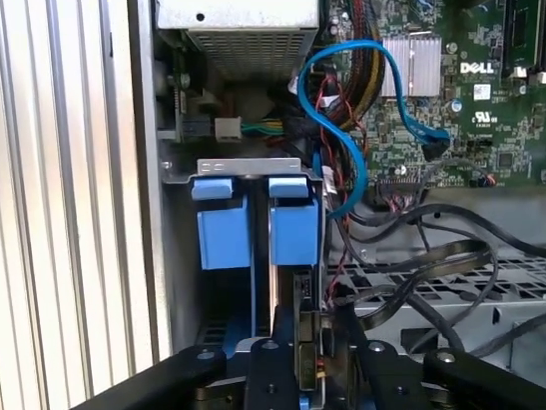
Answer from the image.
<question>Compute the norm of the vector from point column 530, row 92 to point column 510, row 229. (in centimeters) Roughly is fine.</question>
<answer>11 cm</answer>
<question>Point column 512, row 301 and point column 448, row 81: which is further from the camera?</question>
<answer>Point column 448, row 81</answer>
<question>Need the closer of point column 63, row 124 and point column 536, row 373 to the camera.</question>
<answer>Point column 536, row 373</answer>
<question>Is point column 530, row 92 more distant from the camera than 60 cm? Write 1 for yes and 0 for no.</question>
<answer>0</answer>
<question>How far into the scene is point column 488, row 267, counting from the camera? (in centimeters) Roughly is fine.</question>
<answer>30 cm</answer>
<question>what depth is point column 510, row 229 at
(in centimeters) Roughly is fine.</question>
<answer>33 cm</answer>
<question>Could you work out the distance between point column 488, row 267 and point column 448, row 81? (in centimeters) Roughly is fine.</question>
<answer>15 cm</answer>
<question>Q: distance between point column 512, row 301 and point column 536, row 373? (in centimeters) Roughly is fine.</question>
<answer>4 cm</answer>
